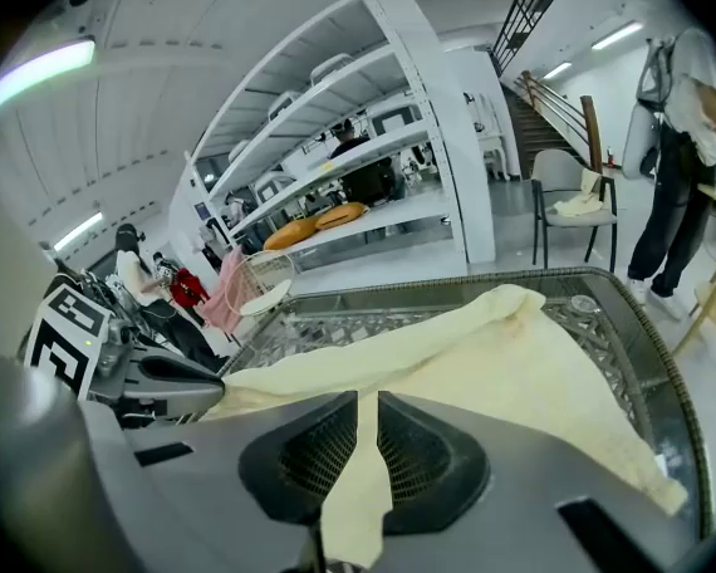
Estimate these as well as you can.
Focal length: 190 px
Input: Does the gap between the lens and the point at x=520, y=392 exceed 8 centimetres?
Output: yes
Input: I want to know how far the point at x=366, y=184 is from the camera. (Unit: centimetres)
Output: 170.9 centimetres
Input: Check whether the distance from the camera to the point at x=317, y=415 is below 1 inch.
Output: no
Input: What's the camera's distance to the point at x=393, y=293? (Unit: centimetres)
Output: 31.6 centimetres
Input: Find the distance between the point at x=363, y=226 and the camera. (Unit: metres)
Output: 1.170 metres
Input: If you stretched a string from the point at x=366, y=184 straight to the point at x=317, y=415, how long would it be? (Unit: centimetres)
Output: 194.0 centimetres
